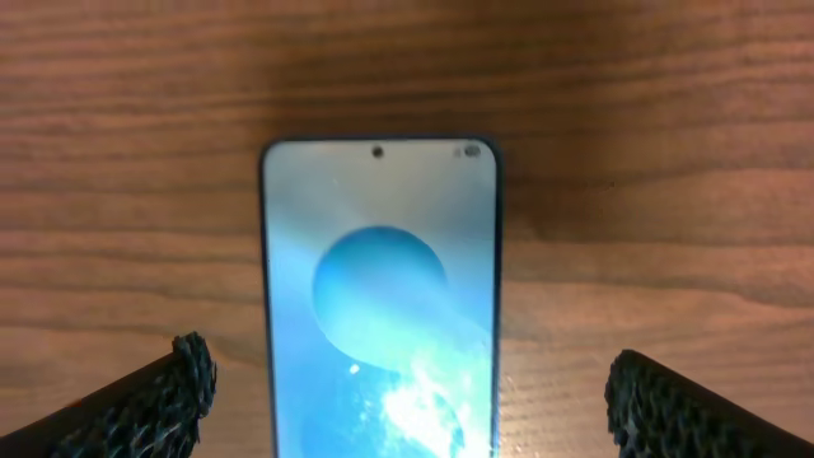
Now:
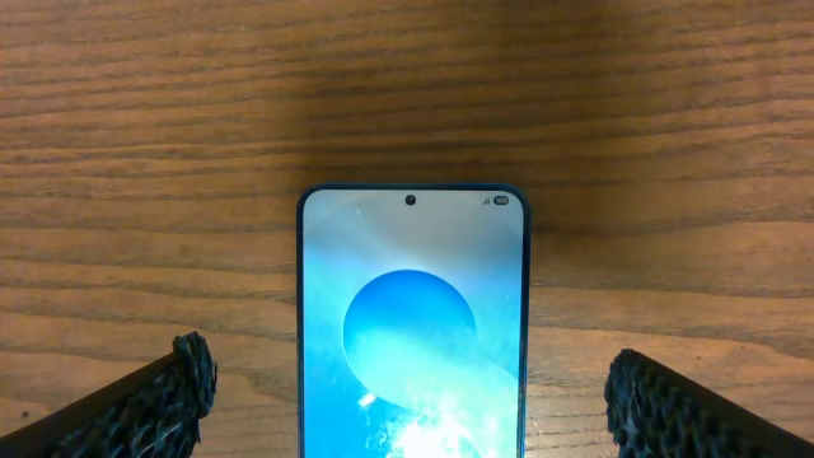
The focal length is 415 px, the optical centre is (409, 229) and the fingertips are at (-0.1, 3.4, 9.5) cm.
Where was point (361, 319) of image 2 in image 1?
[330, 283]
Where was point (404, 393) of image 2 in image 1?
[376, 354]
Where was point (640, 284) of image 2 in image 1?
[614, 236]
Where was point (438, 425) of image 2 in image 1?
[411, 383]
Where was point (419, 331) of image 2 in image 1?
[387, 289]
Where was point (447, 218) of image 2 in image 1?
[416, 171]
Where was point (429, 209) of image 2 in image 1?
[397, 162]
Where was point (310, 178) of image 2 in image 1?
[272, 132]
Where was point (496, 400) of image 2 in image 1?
[469, 357]
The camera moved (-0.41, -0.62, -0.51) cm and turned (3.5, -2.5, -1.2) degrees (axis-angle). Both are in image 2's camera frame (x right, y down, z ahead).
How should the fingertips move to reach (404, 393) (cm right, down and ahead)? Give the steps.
Match in image 1: (376, 354)
Lens distortion: small
With the camera's turn undone = (376, 354) rotated by (-3.5, 2.5, 1.2) degrees = (391, 381)
Parallax in x = 391 − 404 = -13 px
Pixels from centre = 391 − 409 = -18 px
Depth = (focal length × move right − pixels from centre × move ahead) / parallax = (415 × (-0.41) − (-18) × (-0.51)) / (-13) = (-170.15 − 9.18) / (-13) = -179.33 / (-13) = 13.8 cm
Right of the camera = (x − centre x) × depth / focal length = (404 − 409) × 13.8 / 415 = -0.2 cm
Down from the camera = (y − centre y) × depth / focal length = (393 − 229) × 13.8 / 415 = 5.5 cm
From the fingertips = (right, down, depth) − fingertips = (-0.2, 5.5, 13.8) − (-0.1, 3.4, 9.5) = (-0.1, 2.1, 4.3) cm
Is that point where the fingertips would close? no
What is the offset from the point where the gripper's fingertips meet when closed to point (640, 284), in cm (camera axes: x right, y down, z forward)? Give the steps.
Match in image 1: (614, 236)
Lens distortion: small
With the camera's turn undone = (614, 236) rotated by (-3.5, 2.5, 1.2) degrees = (637, 266)
Parallax in y = 266 − 284 = -18 px
Pixels from centre = 266 − 229 = 37 px
Depth = (focal length × move down − pixels from centre × move ahead) / parallax = (415 × (-0.62) − 37 × (-0.51)) / (-18) = (-257.3 − (-18.87)) / (-18) = -238.43 / (-18) = 13.2 cm
Right of the camera = (x − centre x) × depth / focal length = (640 − 409) × 13.2 / 415 = 7.3 cm
Down from the camera = (y − centre y) × depth / focal length = (284 − 229) × 13.2 / 415 = 1.7 cm
From the fingertips = (right, down, depth) − fingertips = (7.3, 1.7, 13.2) − (-0.1, 3.4, 9.5) = (7.4, -1.7, 3.7) cm
Is that point where the fingertips would close? no
